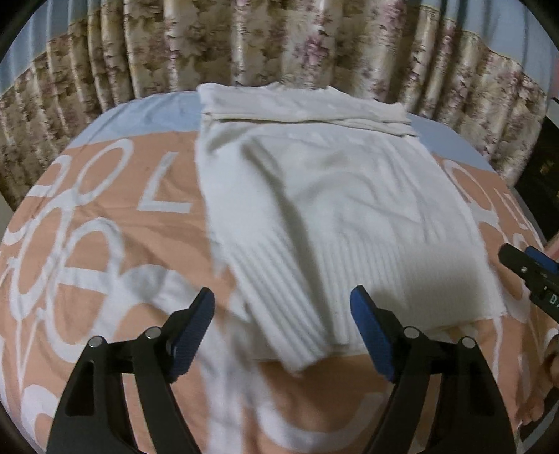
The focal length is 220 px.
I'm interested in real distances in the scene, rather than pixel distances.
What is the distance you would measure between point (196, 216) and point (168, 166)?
0.330ft

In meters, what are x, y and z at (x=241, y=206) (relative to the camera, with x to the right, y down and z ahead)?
(-0.031, -0.016, 0.173)

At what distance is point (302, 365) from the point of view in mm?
97

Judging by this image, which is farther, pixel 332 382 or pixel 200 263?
pixel 200 263

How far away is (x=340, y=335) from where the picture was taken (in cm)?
12.8

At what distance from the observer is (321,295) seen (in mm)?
144

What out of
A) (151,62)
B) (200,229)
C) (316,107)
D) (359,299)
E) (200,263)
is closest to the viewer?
(359,299)

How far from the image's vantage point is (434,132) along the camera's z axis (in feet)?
1.333

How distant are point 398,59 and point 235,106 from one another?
62.6 cm

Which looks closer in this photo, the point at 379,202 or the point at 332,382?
the point at 332,382

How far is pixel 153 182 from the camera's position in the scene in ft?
0.716

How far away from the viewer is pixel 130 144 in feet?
0.906

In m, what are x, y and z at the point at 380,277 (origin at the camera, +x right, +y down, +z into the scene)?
(0.079, 0.039, 0.156)

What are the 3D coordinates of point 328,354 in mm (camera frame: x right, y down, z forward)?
(32, 83, 123)

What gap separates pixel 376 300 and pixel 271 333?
3.28 inches

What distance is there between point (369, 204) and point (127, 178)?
28.6cm

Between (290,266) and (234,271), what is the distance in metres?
0.036

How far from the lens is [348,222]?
0.616ft

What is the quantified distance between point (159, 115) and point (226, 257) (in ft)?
1.181

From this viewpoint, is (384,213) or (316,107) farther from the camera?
(316,107)

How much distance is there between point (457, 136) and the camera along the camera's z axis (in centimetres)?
44.2

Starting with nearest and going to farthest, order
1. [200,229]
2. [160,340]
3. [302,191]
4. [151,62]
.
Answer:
[160,340] < [200,229] < [302,191] < [151,62]

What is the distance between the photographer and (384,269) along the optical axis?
0.525ft
